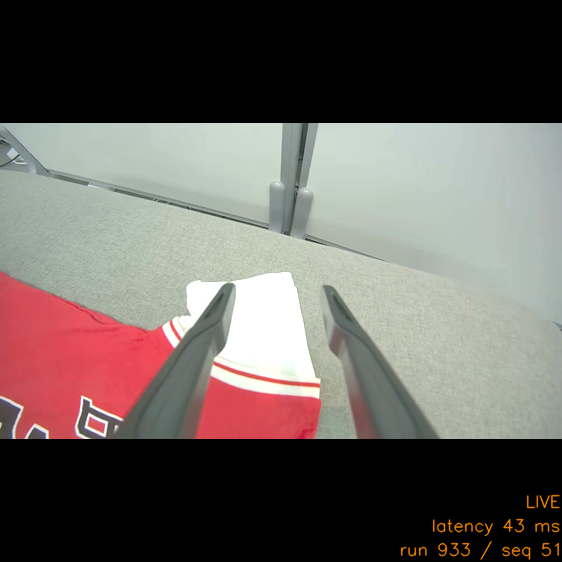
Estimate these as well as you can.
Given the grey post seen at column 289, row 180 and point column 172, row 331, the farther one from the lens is the grey post seen at column 289, row 180.
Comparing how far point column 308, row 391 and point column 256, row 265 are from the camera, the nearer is point column 308, row 391.
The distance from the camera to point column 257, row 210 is 61.9 centimetres.
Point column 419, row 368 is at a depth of 21.0 centimetres.
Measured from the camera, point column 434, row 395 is 19.9 centimetres away.
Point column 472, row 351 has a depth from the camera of 22.5 centimetres.
